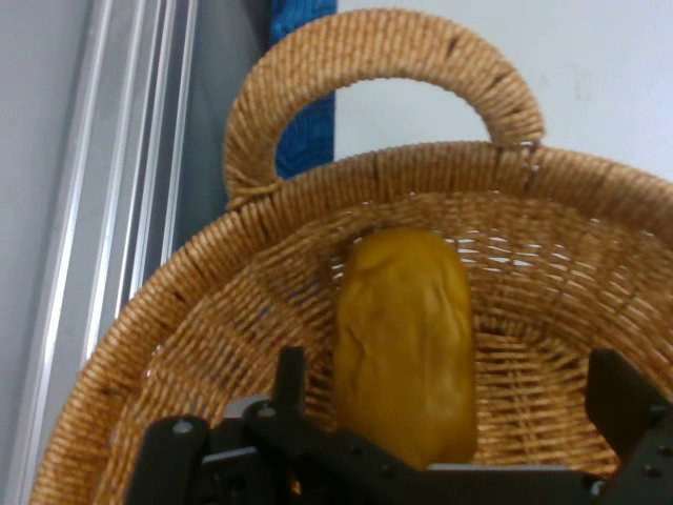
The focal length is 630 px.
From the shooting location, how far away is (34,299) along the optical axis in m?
0.382

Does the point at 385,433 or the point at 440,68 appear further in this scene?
the point at 385,433

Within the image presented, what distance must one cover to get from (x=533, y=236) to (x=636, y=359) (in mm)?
60

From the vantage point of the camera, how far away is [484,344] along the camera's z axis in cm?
26.3

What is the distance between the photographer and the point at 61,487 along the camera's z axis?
0.207 meters

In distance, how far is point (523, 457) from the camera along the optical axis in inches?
9.83

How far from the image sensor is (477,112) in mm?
194

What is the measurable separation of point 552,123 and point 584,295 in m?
0.102

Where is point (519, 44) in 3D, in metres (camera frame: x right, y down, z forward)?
(0.092, -0.105, 0.324)

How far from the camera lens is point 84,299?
1.254ft

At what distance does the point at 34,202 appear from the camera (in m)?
0.395

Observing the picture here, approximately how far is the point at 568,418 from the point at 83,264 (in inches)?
11.36

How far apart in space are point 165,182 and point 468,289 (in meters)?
0.283

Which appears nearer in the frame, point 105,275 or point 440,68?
point 440,68

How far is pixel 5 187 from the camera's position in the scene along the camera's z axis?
38.1cm

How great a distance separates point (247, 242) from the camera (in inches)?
8.97

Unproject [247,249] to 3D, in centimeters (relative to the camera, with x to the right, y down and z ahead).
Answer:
(-3.3, -0.1, 23.1)

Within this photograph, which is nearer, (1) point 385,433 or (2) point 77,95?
(1) point 385,433

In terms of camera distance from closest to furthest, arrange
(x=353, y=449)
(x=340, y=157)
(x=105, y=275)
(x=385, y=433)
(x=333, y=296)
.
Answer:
(x=353, y=449) < (x=385, y=433) < (x=333, y=296) < (x=340, y=157) < (x=105, y=275)

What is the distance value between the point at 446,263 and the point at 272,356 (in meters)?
0.088

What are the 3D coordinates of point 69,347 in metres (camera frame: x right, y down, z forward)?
(-0.154, 0.055, 0.370)

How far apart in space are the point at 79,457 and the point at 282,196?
0.110m

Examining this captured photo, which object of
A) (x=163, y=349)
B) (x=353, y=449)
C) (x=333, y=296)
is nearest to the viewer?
(x=353, y=449)
